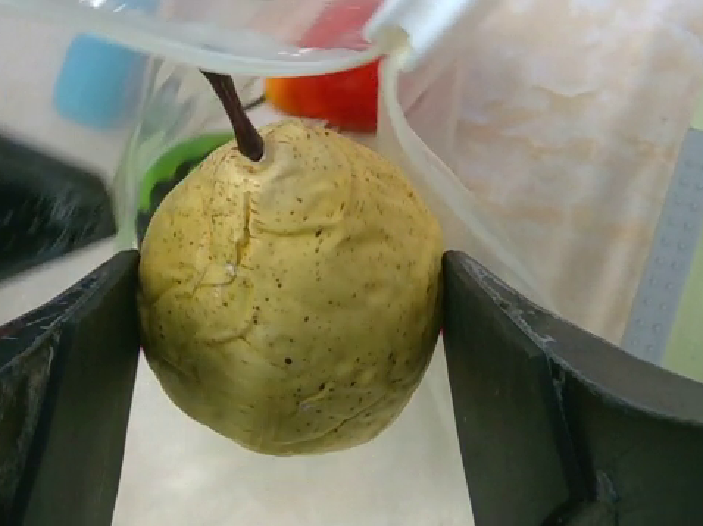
1. What's the actual width across the speckled yellow pear?
Options: 4cm | 3cm | 9cm | 6cm
6cm
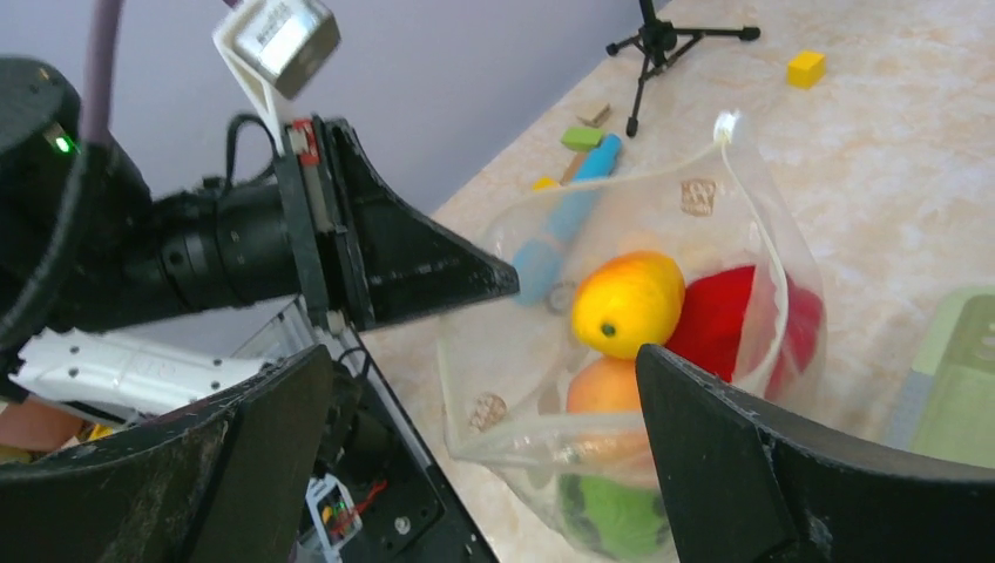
2. What's the actual width across the food at x=630, y=296?
Options: 8cm | 5cm
5cm
